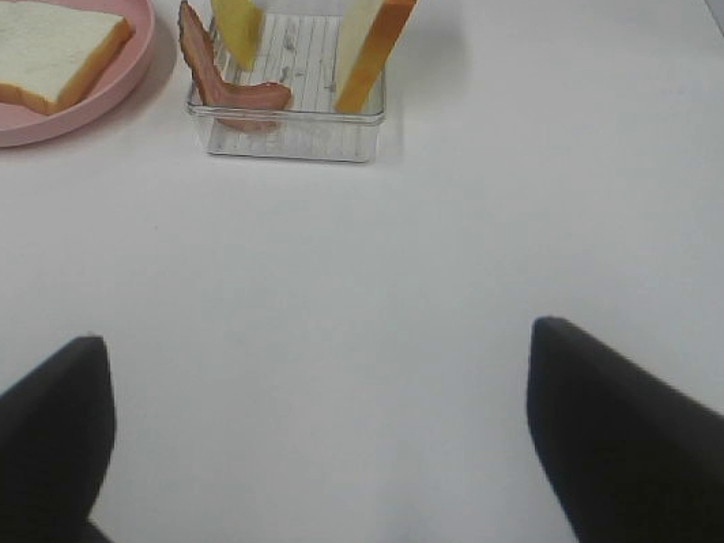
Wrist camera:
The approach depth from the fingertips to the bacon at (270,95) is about 15.4 inches.
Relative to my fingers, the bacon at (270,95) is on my left.
